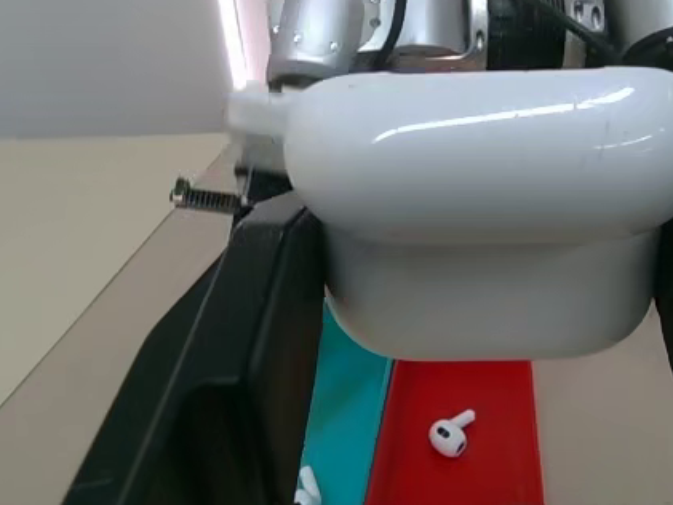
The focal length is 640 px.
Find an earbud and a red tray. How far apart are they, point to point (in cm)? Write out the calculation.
Earbud: at (448, 440), depth ≈ 28.7 cm
Red tray: at (416, 485), depth ≈ 27.3 cm
Difference in the image plane ≈ 2.0 cm
Depth difference = 28.7 - 27.3 = 1.4 cm
Total distance = √(difference in the image plane² + depth difference²) = √(2.0² + 1.4²) = 2.4 cm
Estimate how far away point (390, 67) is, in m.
0.31
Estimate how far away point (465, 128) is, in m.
0.08
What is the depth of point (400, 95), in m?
0.08
